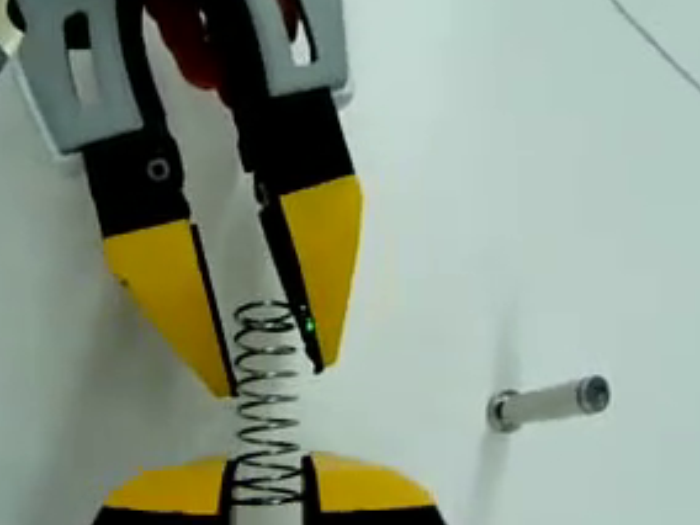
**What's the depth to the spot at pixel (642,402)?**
20.8 centimeters

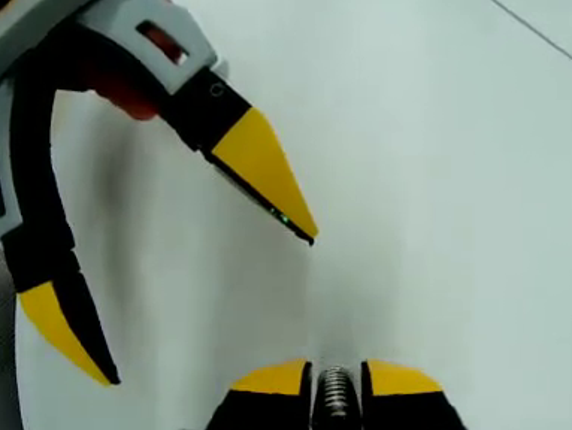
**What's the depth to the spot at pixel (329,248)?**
14.9 centimeters

